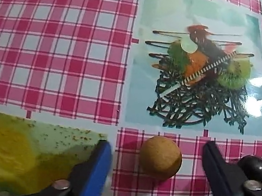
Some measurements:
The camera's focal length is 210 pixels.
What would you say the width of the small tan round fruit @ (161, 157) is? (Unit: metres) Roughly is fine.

0.03m.

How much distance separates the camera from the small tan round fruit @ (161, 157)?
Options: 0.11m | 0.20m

0.11m

